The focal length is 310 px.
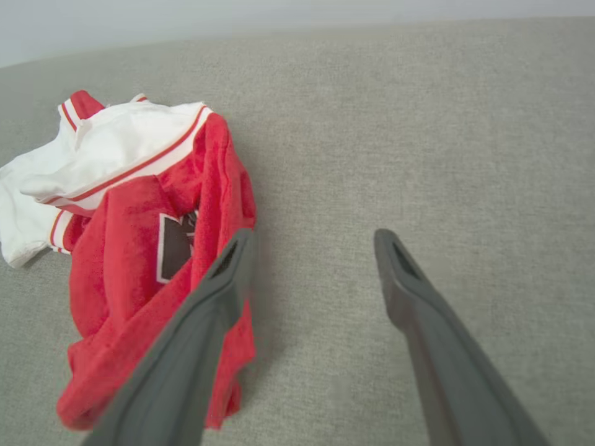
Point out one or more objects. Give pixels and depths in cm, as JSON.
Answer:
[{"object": "garment", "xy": [125, 235], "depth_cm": 16.8}]

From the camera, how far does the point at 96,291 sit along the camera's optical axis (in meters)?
0.183

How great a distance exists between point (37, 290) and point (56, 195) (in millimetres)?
88

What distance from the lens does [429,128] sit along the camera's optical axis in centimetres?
23.2

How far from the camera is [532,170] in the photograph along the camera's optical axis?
20.2 centimetres

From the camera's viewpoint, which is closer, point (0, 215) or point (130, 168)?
point (130, 168)

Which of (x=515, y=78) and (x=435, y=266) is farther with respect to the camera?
(x=515, y=78)

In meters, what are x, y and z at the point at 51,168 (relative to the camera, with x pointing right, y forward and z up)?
(-0.241, 0.295, 0.054)

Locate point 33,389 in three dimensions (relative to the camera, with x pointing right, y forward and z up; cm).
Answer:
(-19.1, 21.5, -12.1)

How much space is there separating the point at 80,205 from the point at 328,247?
0.181 metres

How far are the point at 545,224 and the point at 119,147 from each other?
30.2cm

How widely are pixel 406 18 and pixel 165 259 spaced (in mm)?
512

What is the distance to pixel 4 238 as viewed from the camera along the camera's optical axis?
0.848 ft

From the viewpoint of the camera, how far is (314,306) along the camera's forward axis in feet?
0.626

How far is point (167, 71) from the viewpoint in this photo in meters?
0.348

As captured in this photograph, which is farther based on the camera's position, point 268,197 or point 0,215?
point 0,215

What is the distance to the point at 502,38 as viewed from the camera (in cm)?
27.4

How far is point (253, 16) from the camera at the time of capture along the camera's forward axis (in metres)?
0.506
